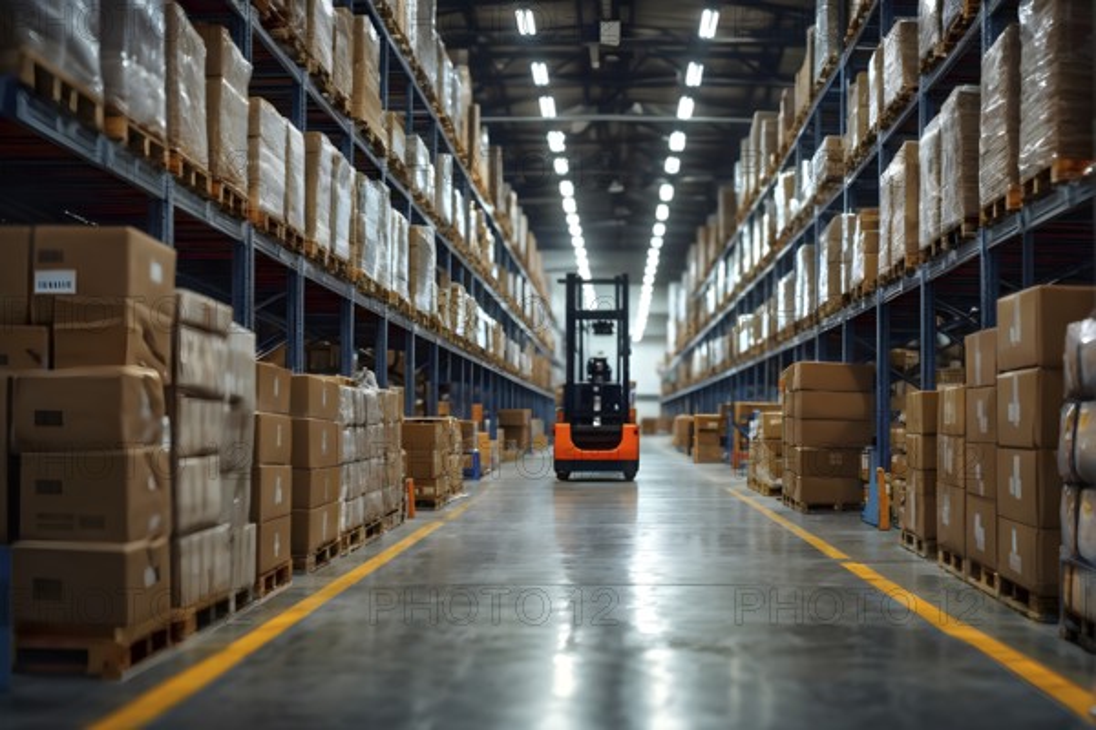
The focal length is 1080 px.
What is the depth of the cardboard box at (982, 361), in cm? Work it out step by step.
Edge pixels: (982, 329), (981, 386)
Physical span: about 34.1 cm
Span in pixels = sqrt((982 - 981)^2 + (386 - 329)^2) = 57 px
Depth = focal length * physical span / span in pixels = 1080 * 34.1 / 57 = 646.1 cm
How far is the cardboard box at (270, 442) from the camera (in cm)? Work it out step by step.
Edge pixels: (272, 413), (272, 465)
Physical span: about 30.0 cm
Span in pixels = 465 - 413 = 52 px
Depth = focal length * physical span / span in pixels = 1080 * 30.0 / 52 = 623.1 cm
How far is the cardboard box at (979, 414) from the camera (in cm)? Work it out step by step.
Edge pixels: (981, 387), (981, 442)
Physical span: about 33.1 cm
Span in pixels = 442 - 387 = 55 px
Depth = focal length * physical span / span in pixels = 1080 * 33.1 / 55 = 650.0 cm
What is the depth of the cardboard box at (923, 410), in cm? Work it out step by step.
Edge pixels: (920, 390), (920, 434)
Physical span: about 32.9 cm
Span in pixels = 434 - 390 = 44 px
Depth = focal length * physical span / span in pixels = 1080 * 32.9 / 44 = 807.5 cm
